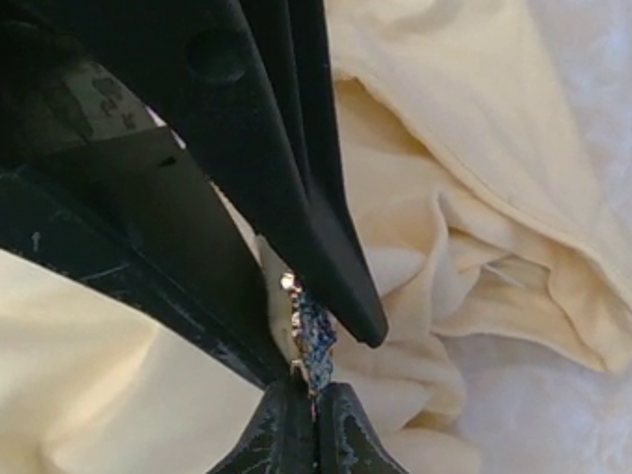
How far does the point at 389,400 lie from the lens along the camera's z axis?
0.319 metres

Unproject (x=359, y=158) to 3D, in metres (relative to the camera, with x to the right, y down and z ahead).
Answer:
(0.018, -0.032, 0.336)

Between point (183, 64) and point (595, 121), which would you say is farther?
point (595, 121)

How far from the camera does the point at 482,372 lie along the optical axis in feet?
1.144

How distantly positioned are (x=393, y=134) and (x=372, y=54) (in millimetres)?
33

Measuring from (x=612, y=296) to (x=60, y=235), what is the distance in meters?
0.269

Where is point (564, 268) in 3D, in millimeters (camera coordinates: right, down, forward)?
(106, 14, 341)

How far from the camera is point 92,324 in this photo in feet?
1.050

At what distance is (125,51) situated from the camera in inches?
3.76

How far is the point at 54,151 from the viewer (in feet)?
0.407

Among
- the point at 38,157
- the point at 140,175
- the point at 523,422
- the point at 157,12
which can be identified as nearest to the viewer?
the point at 157,12

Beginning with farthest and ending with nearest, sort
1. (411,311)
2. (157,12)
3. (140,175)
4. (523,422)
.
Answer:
(523,422)
(411,311)
(140,175)
(157,12)

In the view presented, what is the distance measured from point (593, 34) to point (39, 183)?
0.314m

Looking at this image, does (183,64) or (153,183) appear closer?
(183,64)

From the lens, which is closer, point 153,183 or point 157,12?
point 157,12

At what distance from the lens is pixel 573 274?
340 millimetres

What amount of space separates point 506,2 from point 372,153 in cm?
8.9

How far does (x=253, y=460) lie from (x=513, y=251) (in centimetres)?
25.8

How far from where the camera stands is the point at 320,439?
0.372ft

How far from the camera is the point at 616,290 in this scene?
1.084 ft

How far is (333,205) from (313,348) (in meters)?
0.027

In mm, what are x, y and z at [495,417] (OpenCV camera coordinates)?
(79, 79, 347)

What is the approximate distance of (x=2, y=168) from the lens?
0.358 feet
